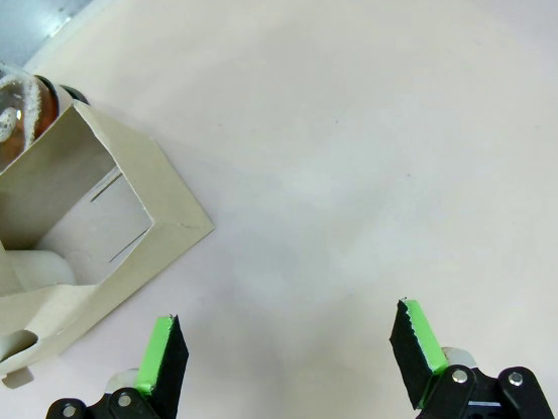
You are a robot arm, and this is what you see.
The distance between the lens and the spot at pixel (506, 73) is 23.2 centimeters.
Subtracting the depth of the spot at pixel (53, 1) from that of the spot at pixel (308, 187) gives -116.5 centimeters.
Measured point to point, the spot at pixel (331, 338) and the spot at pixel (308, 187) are 10.1 centimeters apart.
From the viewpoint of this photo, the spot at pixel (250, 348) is 23.3 centimeters away.
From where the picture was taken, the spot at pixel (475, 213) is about 22.5 centimeters away.
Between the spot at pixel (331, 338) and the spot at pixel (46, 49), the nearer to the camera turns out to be the spot at pixel (331, 338).
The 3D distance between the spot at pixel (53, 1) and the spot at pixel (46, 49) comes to 171.8 centimeters.
